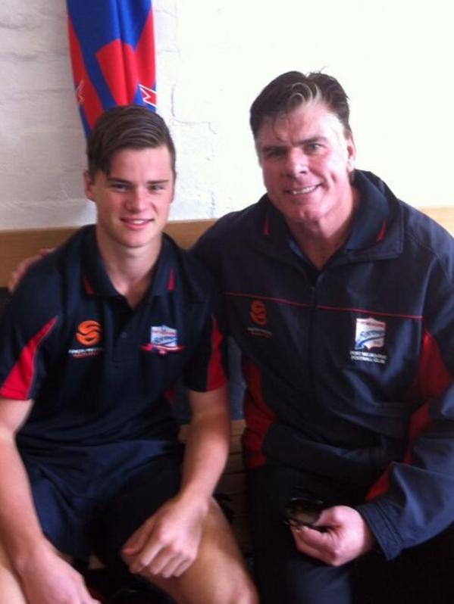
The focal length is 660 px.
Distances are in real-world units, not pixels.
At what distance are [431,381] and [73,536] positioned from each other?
0.79 meters

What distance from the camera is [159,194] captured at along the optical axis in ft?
4.28

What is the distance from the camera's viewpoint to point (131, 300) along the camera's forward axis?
1371 millimetres

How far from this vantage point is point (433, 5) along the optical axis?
1754mm

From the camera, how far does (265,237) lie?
1.43 metres

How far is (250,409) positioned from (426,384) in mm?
413

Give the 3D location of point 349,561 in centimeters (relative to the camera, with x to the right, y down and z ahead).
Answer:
(24, 51, 129)

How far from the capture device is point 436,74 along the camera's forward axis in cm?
182

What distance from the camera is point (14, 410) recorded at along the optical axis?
1.31 m

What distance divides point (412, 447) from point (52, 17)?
124 centimetres

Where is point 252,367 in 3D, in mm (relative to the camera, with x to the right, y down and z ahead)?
(59, 151, 1531)

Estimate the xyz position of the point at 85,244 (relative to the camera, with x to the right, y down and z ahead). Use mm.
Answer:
(-290, -119, 1356)

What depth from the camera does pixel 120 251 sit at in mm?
1331

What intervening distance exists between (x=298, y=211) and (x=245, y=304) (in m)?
0.26

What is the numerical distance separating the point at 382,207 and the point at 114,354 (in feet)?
2.05

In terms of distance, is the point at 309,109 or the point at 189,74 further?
the point at 189,74

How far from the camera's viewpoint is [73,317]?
1.32 metres

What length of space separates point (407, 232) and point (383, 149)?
613 millimetres

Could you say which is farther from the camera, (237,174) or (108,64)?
(237,174)

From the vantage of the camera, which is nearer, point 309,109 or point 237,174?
point 309,109

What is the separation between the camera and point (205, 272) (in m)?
1.46
